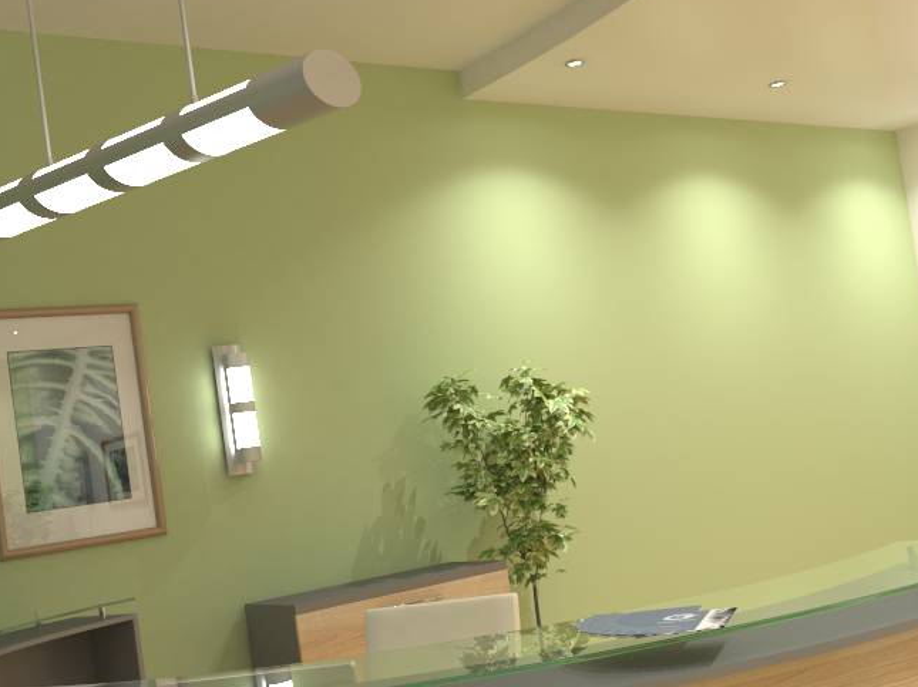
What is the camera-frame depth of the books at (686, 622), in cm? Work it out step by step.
Opposite edges: (648, 611), (735, 607)
True size across the view ≈ 15.3 cm
Size in the image = √((735 - 648)² + (611 - 607)²) = 87 px
Focal length ≈ 1260 px
Distance = focal length × true size / size in the image = 1260 × 15.3 / 87 = 221.6 cm
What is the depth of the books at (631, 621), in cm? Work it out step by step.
Opposite edges: (577, 628), (698, 617)
True size across the view ≈ 21.9 cm
Size in the image = √((698 - 577)² + (628 - 617)²) = 121 px
Distance = focal length × true size / size in the image = 1260 × 21.9 / 121 = 228.0 cm
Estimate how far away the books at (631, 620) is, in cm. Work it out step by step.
Opposite edges: (577, 628), (699, 618)
True size across the view ≈ 22.2 cm
Size in the image = √((699 - 577)² + (628 - 618)²) = 122 px
Distance = focal length × true size / size in the image = 1260 × 22.2 / 122 = 229.3 cm
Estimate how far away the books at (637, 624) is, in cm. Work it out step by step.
Opposite edges: (577, 628), (677, 620)
True size across the view ≈ 17.8 cm
Size in the image = √((677 - 577)² + (628 - 620)²) = 100 px
Distance = focal length × true size / size in the image = 1260 × 17.8 / 100 = 224.3 cm
